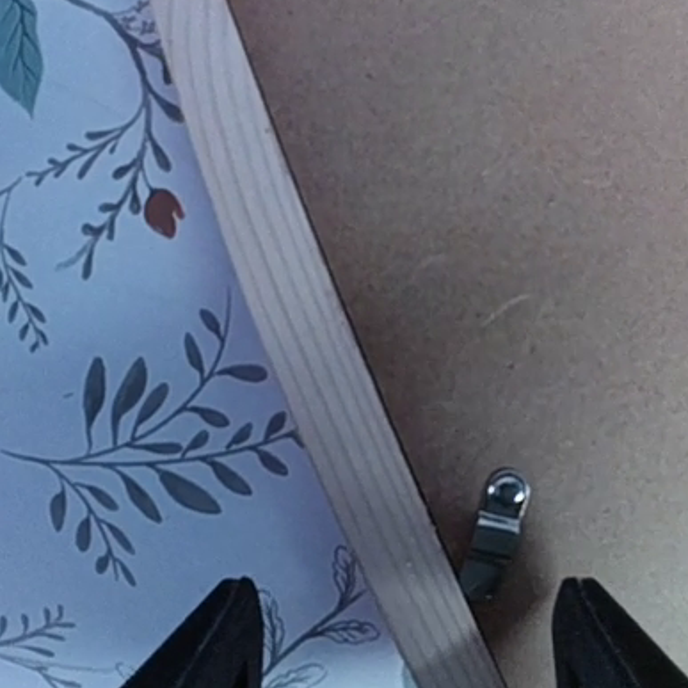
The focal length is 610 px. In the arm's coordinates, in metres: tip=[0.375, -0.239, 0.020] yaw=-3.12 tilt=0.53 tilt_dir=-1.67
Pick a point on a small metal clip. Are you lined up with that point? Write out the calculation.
Small metal clip: pixel (505, 498)
Going straight down, the gripper lands at: (406, 593)
Error right in the image ≈ 0.018 m
Error up in the image ≈ 0.017 m
Image right, in the arm's axes = (cos(yaw), sin(yaw)) = (cos(-3.12), sin(-3.12)) = (-1.000, -0.022)
Image up, in the arm's axes = (-sin(yaw), cos(yaw)) = (0.022, -1.000)
Move = error right * image right + error up * image up = 0.018 * (-1.000, -0.022) + 0.017 * (0.022, -1.000) = (-0.018, -0.017) m
Target = tip + move = (0.375, -0.239) + (-0.018, -0.017) = (0.357, -0.256) m
Length of the move = sqrt((-0.018)^2 + (-0.017)^2) = 0.025 m
Lined up (within 0.02 m)? 0.025 >= 0.02, so no
